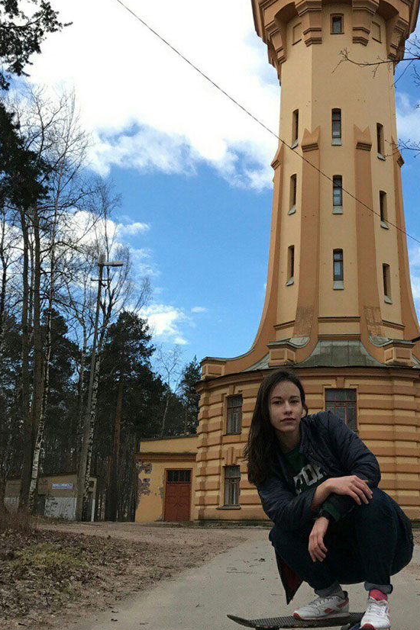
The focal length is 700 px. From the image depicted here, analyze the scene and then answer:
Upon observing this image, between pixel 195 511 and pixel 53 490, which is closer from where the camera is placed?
pixel 195 511

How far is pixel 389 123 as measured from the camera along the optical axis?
30108mm

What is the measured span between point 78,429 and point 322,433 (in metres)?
37.9

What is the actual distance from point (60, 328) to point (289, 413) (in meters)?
30.6

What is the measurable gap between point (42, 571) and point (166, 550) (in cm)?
609

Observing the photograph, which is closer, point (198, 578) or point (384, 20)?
point (198, 578)

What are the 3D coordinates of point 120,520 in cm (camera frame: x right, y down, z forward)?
(-508, 1165, 3948)

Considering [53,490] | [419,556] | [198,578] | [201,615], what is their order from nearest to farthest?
[201,615] → [198,578] → [419,556] → [53,490]

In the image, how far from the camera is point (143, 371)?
43175mm

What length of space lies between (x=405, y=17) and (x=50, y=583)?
30547 millimetres

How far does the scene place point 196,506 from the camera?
27534 millimetres

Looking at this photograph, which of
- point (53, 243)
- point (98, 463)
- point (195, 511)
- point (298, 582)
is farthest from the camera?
point (98, 463)

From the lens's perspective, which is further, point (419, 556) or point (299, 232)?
point (299, 232)

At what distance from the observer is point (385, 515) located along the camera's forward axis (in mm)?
3369

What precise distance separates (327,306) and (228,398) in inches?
209

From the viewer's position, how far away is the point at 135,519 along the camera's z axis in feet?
111

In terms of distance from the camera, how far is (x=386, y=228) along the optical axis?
28.6 m

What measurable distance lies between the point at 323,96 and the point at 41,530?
74.4ft

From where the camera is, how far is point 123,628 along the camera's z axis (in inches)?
179

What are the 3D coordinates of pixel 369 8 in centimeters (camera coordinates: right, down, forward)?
(666, -1285, 2932)

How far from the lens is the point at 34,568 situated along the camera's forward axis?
6931mm

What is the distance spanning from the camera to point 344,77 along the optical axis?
29581mm

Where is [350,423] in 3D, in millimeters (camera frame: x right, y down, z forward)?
(4992, 3858, 24795)
